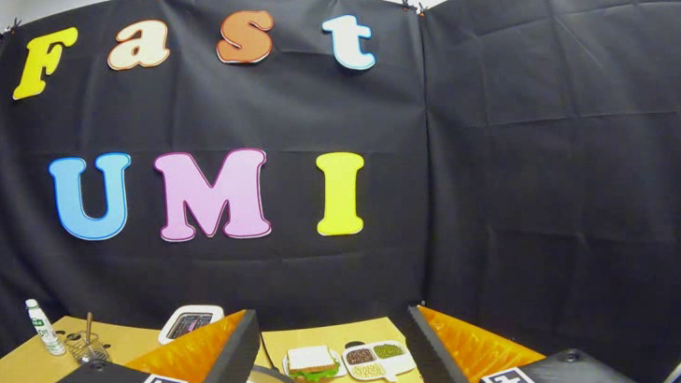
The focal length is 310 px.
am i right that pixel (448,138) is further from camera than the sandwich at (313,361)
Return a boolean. true
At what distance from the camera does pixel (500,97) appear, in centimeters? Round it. 83
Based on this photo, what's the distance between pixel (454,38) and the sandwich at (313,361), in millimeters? 1281
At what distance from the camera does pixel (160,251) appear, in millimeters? 824
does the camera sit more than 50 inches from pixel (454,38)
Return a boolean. false
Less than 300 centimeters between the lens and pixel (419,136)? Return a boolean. true
